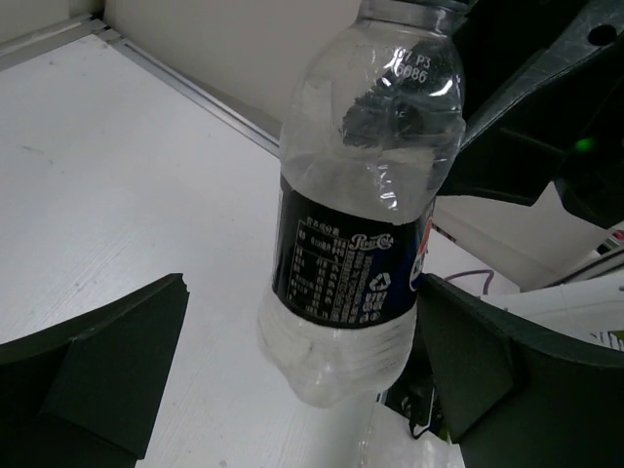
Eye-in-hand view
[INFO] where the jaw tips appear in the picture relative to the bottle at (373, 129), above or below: Below.
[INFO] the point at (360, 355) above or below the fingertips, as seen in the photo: Below.
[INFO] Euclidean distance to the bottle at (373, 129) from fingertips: 7.2 centimeters.
